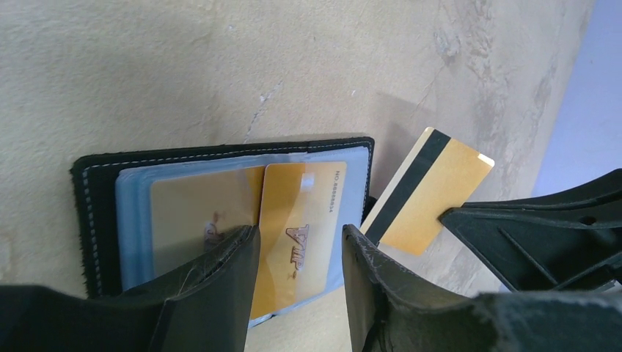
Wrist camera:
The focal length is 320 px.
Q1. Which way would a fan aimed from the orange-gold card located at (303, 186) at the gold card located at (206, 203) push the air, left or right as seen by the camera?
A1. left

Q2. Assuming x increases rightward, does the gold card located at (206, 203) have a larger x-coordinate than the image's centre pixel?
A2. no

